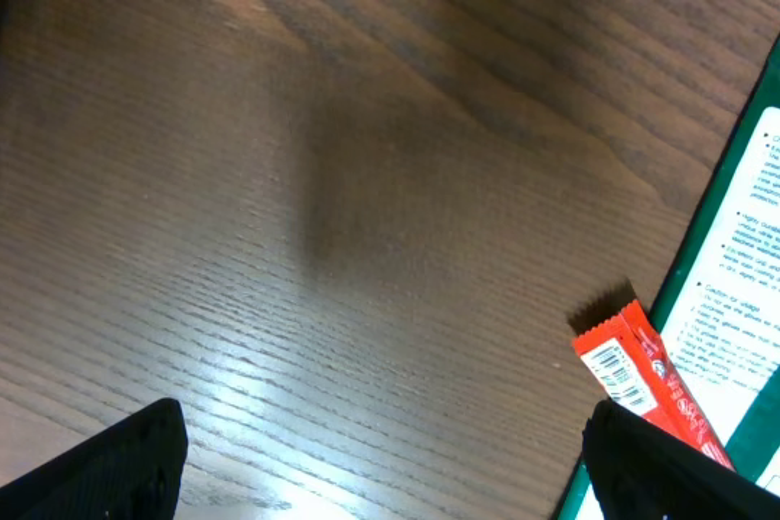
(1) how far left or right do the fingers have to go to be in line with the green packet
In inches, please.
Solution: From here, 6.0 inches right.
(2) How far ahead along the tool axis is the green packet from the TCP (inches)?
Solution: Around 3.8 inches forward.
